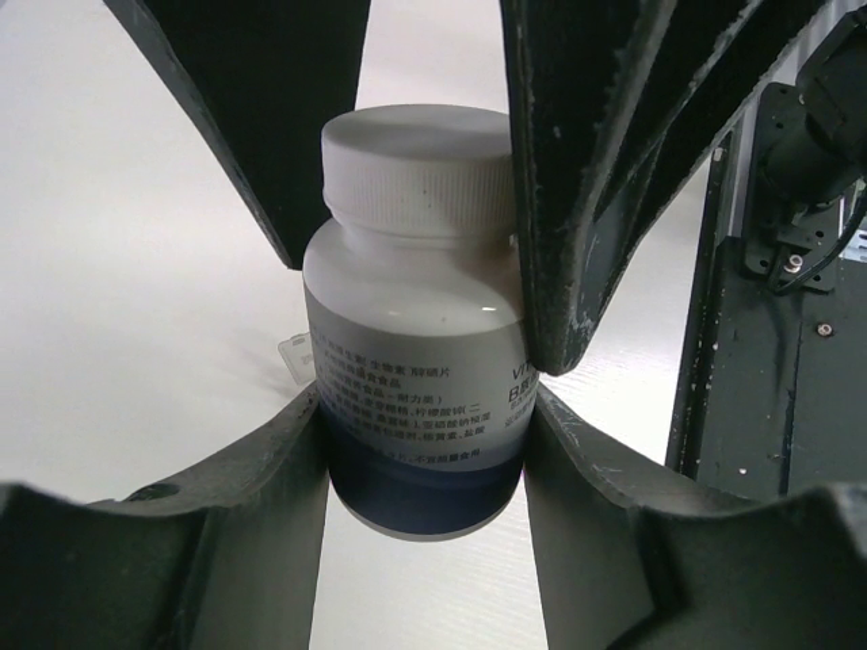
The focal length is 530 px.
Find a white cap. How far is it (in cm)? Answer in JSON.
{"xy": [413, 169], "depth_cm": 8.0}
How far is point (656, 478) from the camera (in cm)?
7.9
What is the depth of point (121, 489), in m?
0.361
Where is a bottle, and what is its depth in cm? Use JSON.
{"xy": [426, 375], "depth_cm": 9.6}
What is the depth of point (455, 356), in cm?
9.4
